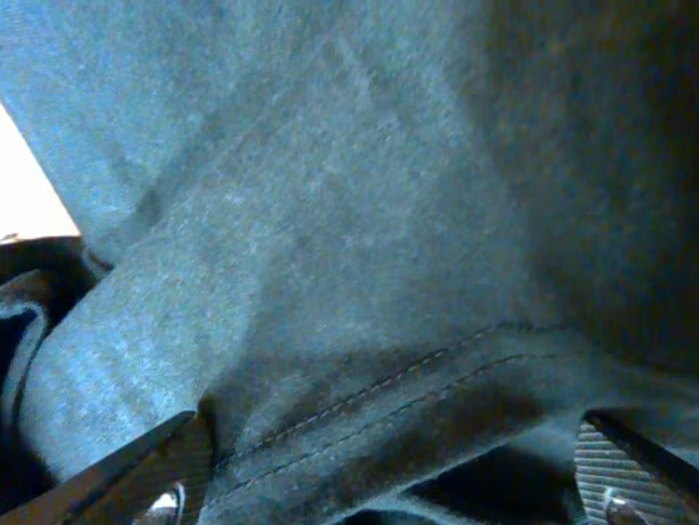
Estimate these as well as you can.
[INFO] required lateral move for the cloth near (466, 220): right
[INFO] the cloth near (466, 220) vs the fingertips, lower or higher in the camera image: higher
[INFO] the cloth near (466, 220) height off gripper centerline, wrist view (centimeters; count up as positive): +4.5
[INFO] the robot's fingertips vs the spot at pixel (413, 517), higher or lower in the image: higher
